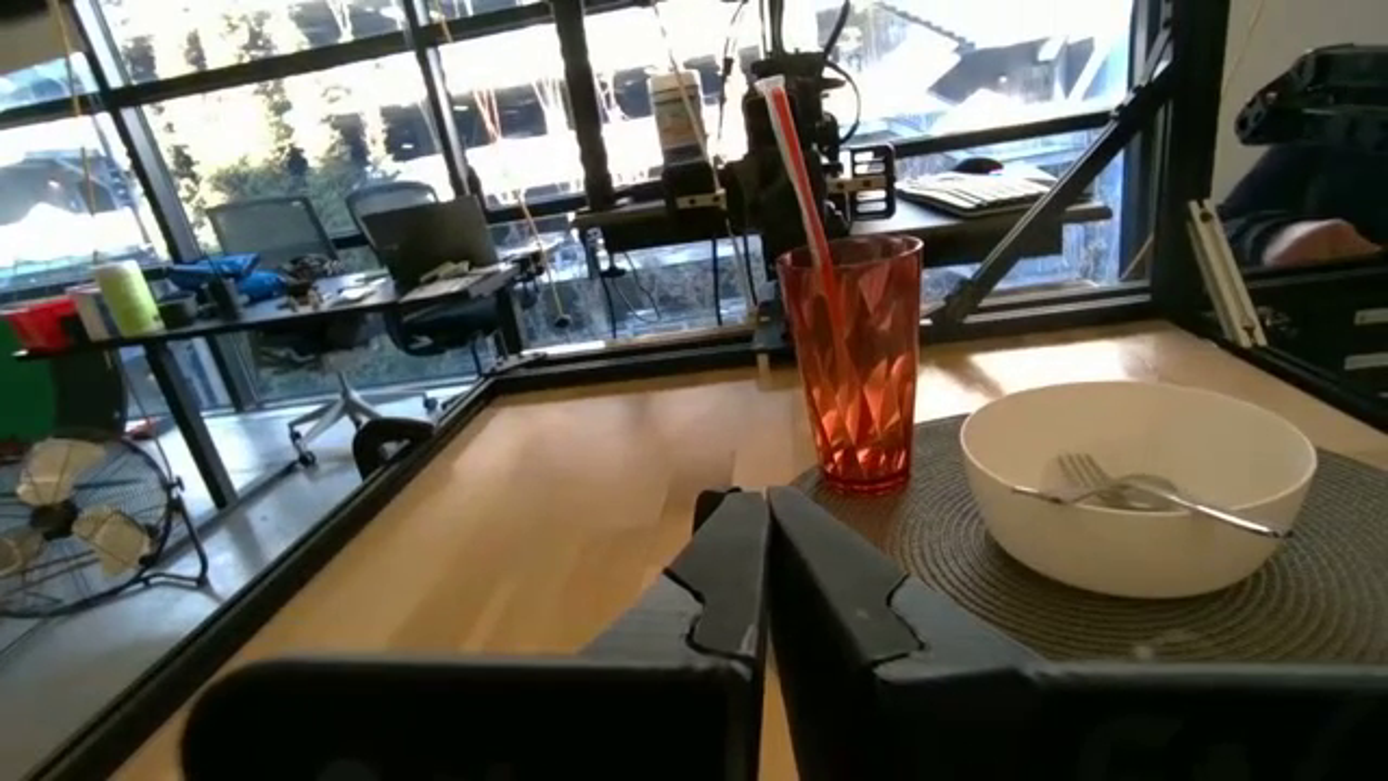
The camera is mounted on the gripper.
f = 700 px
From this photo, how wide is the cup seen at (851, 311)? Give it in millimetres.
75 millimetres

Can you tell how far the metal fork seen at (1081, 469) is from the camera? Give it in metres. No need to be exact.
0.44 metres

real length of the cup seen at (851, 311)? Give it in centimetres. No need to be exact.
17 centimetres

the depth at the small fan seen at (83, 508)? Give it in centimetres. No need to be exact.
228 centimetres

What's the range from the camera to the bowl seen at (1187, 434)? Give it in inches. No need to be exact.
16 inches

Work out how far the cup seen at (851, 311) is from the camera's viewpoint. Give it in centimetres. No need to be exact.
43 centimetres

